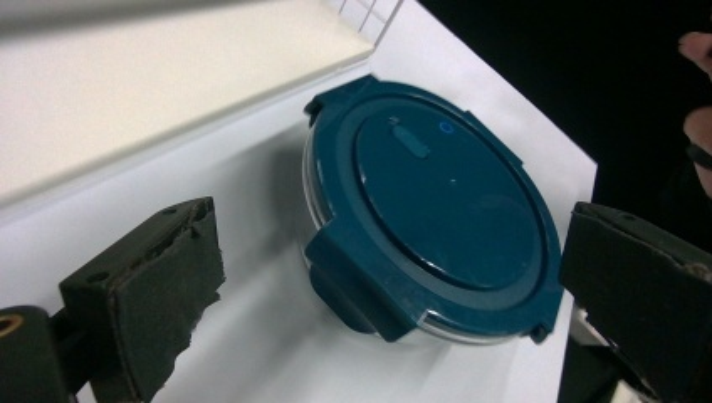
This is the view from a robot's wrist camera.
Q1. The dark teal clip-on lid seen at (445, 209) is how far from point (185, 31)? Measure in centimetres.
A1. 21 centimetres

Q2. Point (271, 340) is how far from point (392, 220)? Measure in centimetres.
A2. 8 centimetres

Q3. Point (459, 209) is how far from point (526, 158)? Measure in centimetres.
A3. 26 centimetres

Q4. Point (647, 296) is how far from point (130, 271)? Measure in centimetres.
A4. 10 centimetres

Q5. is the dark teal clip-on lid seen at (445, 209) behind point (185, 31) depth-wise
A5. no

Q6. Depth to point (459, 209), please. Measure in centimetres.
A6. 17 centimetres

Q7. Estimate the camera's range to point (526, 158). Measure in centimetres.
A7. 39 centimetres

